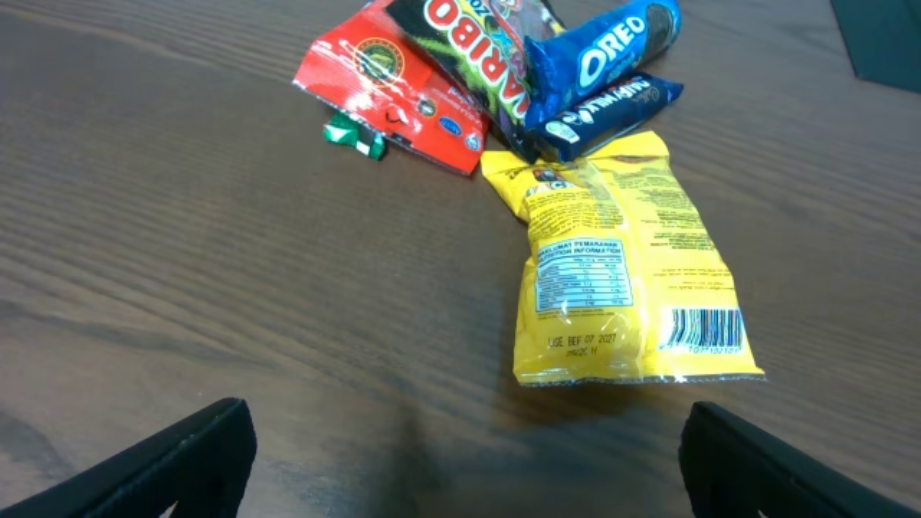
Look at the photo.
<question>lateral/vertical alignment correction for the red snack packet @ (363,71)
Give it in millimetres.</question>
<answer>left: 57 mm, then up: 52 mm</answer>
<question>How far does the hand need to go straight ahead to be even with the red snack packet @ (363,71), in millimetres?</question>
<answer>212 mm</answer>
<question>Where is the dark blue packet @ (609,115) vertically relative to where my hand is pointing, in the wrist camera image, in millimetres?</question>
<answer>up: 25 mm</answer>
